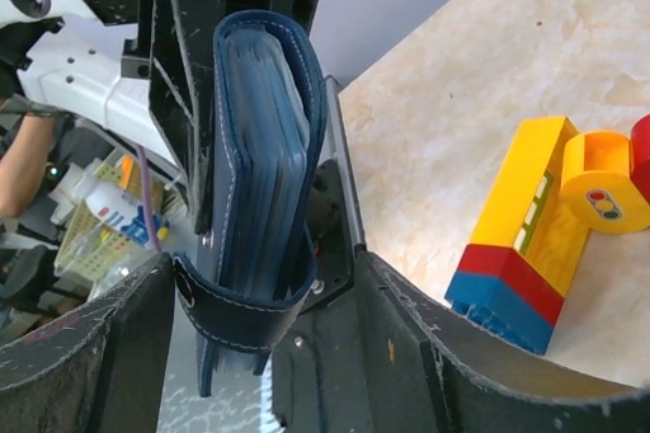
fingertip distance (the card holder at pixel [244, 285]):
1.1 centimeters.
